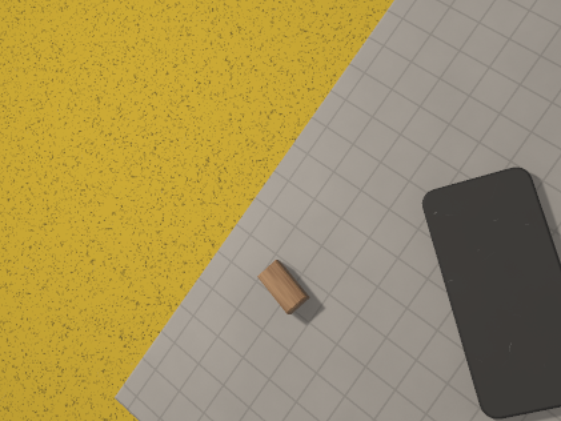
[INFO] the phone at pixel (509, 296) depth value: 41.7cm
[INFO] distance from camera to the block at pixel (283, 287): 45.4cm
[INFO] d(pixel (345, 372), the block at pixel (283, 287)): 7.2cm
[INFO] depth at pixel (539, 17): 44.5cm
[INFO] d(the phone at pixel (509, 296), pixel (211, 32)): 107.4cm
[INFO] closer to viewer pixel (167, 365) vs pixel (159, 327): pixel (167, 365)
